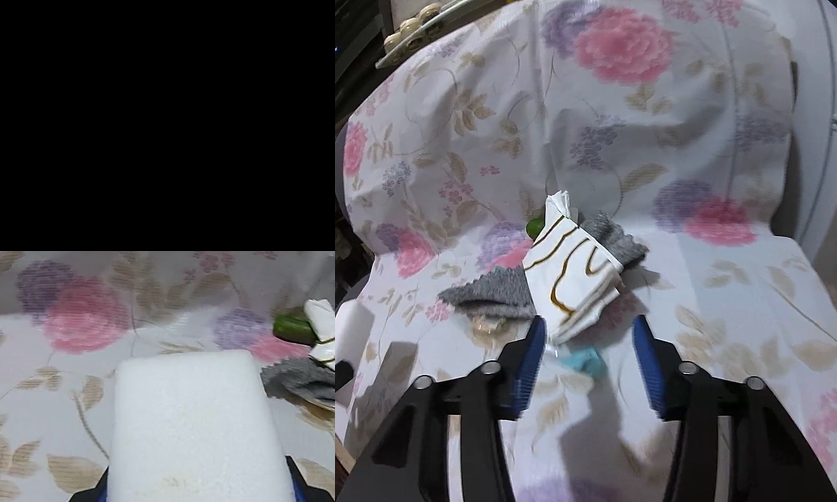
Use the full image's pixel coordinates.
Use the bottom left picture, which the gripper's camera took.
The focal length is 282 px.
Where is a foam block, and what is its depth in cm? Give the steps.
Pixel: (197, 463)
Edge pixels: (108, 472), (284, 455)
Size in pixels = √((284 − 108)² + (472 − 455)²) = 177 px
True size ≈ 6.5 cm
Depth = focal length × true size / size in pixels = 282 × 6.5 / 177 = 10.4 cm
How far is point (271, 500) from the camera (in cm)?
8.8
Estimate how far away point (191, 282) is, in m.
0.310
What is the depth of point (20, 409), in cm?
21.8
